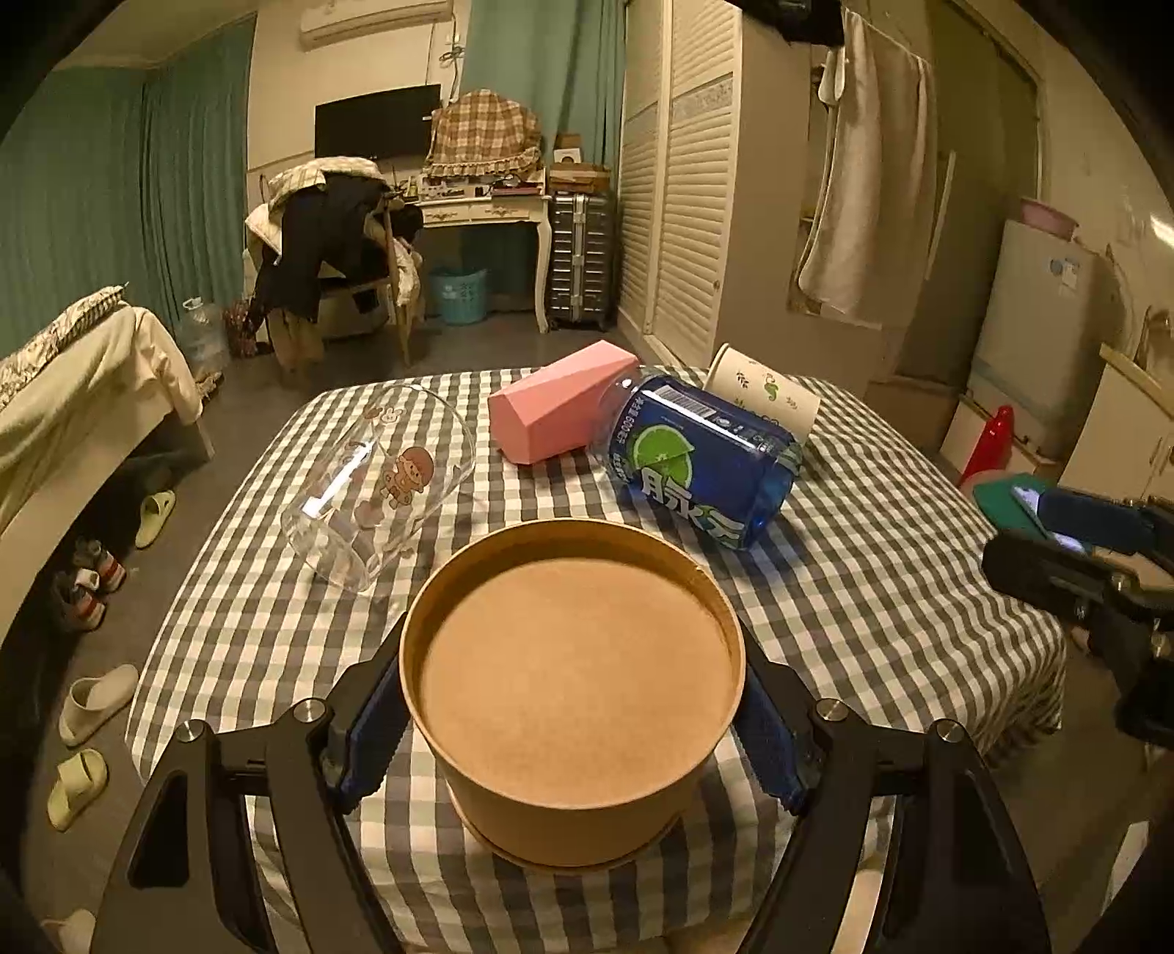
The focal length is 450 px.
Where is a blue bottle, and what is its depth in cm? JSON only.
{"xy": [698, 455], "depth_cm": 21.3}
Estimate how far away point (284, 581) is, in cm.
20.0
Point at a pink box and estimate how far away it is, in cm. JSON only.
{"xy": [544, 415], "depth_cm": 26.1}
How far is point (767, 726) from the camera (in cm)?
7.4
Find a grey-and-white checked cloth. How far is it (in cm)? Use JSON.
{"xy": [862, 588], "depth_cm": 20.7}
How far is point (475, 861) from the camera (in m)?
0.112
